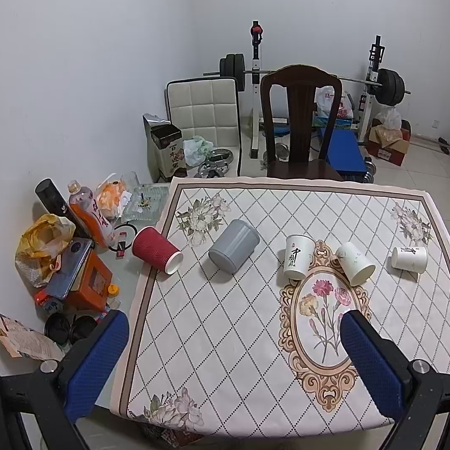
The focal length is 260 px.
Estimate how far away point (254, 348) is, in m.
0.493
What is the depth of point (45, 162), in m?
0.534
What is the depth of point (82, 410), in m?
0.065
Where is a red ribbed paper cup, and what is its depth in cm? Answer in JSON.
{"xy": [152, 247], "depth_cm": 58.1}
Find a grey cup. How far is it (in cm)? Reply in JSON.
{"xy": [239, 240], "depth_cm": 57.5}
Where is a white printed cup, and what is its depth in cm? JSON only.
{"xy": [299, 249], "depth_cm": 56.0}
